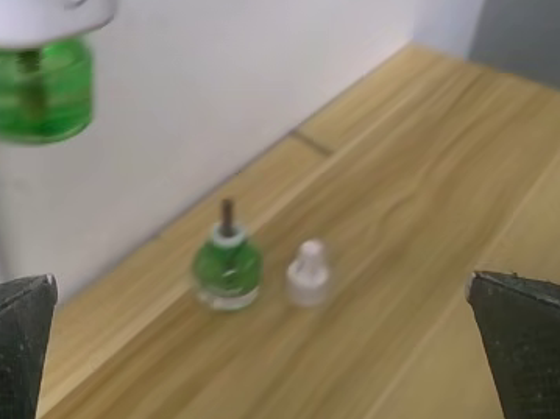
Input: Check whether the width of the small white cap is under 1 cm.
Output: no
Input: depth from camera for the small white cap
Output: 38.4 cm
